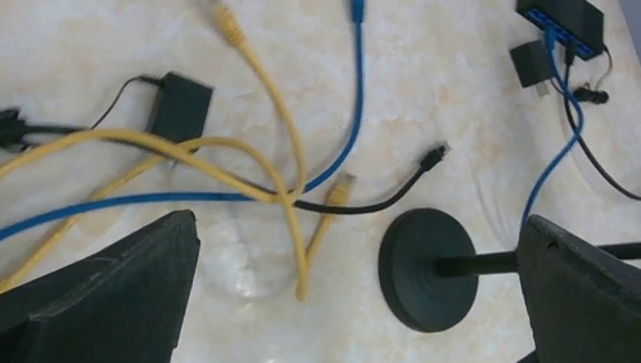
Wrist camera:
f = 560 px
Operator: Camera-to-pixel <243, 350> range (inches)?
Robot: 16.0
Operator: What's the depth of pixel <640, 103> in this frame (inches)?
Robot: 30.2
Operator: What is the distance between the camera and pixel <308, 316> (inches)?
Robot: 17.2
